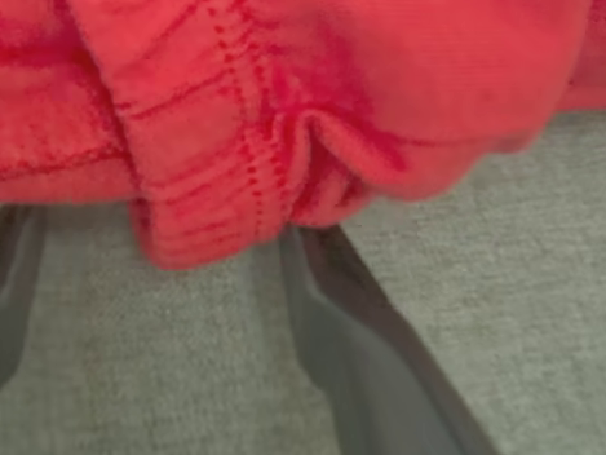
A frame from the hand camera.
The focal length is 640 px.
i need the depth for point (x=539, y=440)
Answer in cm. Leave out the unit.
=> 11.0
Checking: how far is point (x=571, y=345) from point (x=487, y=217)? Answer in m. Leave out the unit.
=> 0.023
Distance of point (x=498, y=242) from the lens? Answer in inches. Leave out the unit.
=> 4.6
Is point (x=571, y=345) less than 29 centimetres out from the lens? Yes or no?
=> Yes.
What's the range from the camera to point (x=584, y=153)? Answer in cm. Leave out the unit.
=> 12.7
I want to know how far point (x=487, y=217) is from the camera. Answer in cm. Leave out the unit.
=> 11.7
